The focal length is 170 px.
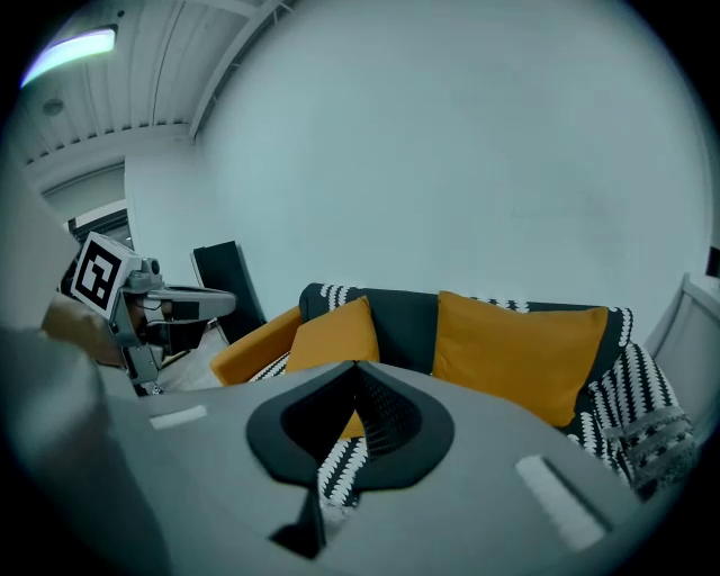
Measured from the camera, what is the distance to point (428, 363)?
647 millimetres

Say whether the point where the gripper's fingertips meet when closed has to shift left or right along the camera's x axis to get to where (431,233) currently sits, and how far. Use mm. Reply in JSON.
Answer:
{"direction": "right", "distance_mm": 254}

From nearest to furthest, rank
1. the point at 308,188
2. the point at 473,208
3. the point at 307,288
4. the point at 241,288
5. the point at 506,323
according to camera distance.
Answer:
the point at 506,323 < the point at 473,208 < the point at 308,188 < the point at 307,288 < the point at 241,288

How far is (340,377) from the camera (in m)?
0.088

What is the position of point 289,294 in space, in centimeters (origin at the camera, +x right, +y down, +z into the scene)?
(-52.0, 6.7, 118.0)

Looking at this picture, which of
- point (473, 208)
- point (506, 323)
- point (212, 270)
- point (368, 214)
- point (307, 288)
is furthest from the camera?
point (212, 270)

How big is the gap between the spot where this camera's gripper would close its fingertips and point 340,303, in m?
0.723

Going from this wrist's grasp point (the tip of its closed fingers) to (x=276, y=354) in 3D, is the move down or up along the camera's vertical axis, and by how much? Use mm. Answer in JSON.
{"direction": "down", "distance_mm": 327}

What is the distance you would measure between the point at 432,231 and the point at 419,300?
10.20 inches

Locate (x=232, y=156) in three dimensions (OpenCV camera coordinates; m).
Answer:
(-1.088, -1.083, 1.023)

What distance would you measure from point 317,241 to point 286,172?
442 millimetres

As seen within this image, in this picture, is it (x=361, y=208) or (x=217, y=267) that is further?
(x=217, y=267)

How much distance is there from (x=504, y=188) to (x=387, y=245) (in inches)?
17.94

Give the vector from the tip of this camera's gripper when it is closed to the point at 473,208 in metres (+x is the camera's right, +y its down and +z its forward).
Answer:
(0.364, -0.297, 0.354)

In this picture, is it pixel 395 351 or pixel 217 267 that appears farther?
pixel 217 267

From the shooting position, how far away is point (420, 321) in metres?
0.615

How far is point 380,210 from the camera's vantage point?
0.627 metres

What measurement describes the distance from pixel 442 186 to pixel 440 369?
58.4cm

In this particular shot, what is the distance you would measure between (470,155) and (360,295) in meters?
0.675

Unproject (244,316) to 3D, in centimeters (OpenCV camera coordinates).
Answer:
(-117.5, 32.0, 150.6)

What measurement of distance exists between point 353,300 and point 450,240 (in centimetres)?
45.1

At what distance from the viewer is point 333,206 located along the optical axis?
727 millimetres

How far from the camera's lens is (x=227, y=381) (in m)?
0.617

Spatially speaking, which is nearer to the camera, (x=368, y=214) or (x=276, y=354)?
(x=368, y=214)

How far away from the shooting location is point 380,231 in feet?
2.164

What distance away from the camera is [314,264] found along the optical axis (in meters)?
0.927

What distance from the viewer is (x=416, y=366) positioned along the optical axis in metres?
0.682
